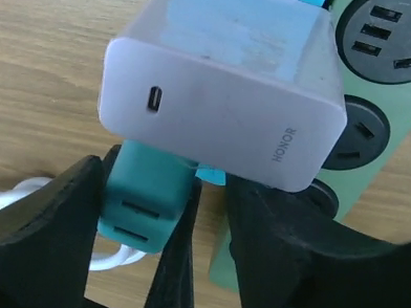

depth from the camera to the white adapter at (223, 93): 10cm
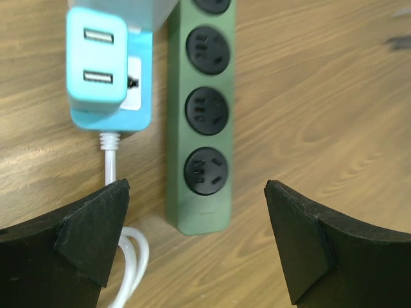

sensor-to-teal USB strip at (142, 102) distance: 16cm
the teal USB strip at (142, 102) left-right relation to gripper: left
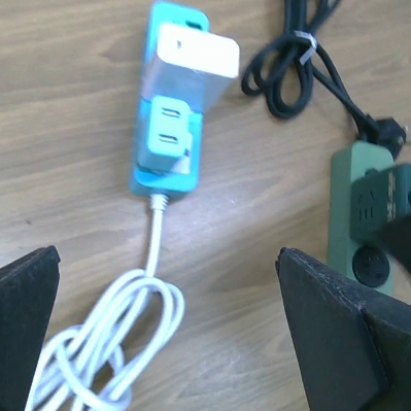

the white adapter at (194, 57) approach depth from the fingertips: 16cm
